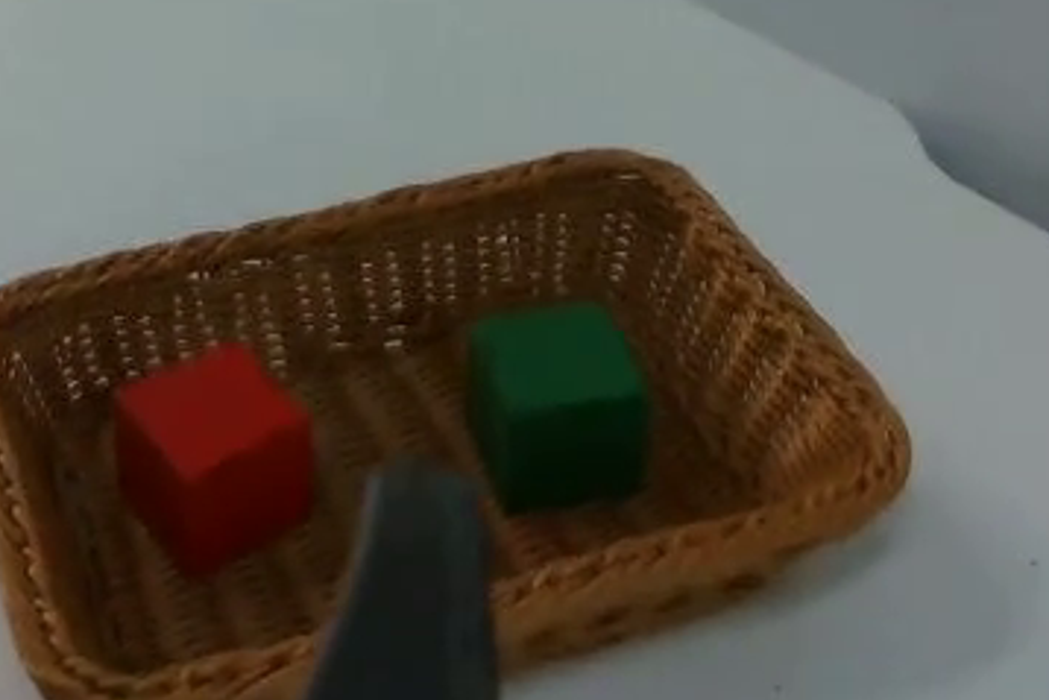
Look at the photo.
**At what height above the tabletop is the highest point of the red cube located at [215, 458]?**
6.2 centimeters

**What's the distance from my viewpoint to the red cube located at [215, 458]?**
58.1 centimeters

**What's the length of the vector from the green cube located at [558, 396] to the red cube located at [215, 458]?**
11.8 centimeters

